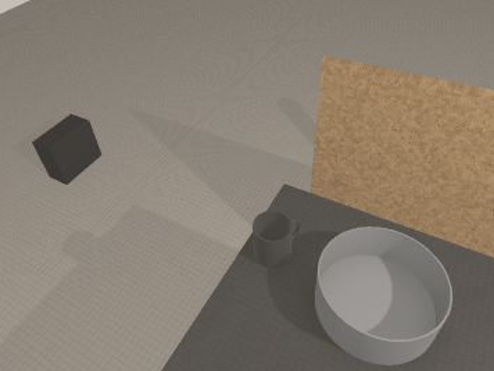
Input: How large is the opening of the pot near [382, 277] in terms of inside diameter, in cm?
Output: 25.0
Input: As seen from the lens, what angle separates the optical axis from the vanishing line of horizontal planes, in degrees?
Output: 46
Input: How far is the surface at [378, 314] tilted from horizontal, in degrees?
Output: 0
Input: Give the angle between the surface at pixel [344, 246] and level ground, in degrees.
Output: 89
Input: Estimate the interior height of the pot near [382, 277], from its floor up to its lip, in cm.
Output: 10.2
